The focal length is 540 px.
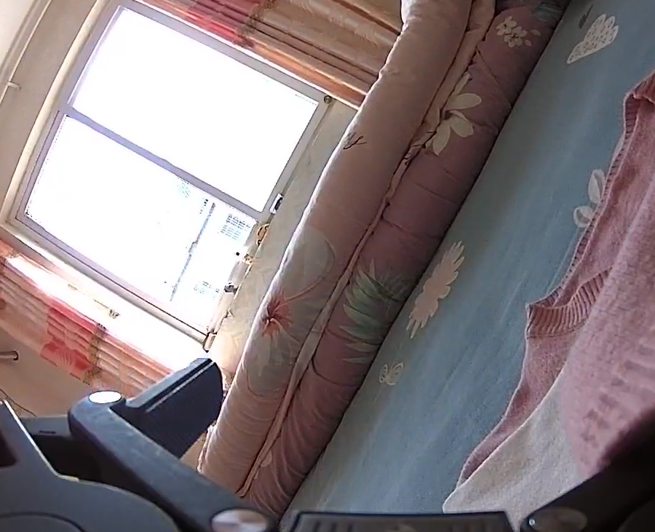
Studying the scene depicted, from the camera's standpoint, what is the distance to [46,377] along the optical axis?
2629 mm

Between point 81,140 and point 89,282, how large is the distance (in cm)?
74.5

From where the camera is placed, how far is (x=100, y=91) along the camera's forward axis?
2.595 m

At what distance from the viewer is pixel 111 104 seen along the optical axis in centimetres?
260.3

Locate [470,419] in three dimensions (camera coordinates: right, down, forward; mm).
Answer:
(116, 129, 428)

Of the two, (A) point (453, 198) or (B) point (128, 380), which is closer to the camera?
(A) point (453, 198)

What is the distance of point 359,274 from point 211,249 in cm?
188.4

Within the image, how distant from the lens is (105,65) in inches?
101.27

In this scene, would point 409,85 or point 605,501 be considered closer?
point 605,501

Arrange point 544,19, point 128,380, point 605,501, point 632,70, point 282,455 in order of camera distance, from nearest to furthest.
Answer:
point 605,501 → point 632,70 → point 544,19 → point 282,455 → point 128,380

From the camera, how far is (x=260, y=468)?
987mm

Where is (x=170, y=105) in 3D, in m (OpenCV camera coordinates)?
(-0.809, -0.792, 2.588)

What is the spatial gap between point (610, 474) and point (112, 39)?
3.014m

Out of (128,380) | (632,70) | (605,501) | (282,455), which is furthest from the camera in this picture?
(128,380)

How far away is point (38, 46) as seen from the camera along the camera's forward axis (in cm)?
246.5

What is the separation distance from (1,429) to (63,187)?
2976mm

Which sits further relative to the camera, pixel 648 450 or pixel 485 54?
pixel 485 54

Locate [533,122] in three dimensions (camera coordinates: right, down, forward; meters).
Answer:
(0.267, -0.188, 0.659)

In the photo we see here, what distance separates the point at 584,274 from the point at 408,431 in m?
0.275

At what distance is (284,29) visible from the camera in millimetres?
2284

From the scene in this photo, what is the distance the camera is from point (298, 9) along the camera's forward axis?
2300 mm

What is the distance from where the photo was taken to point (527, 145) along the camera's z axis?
0.642 m

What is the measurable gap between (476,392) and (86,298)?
253.0 cm
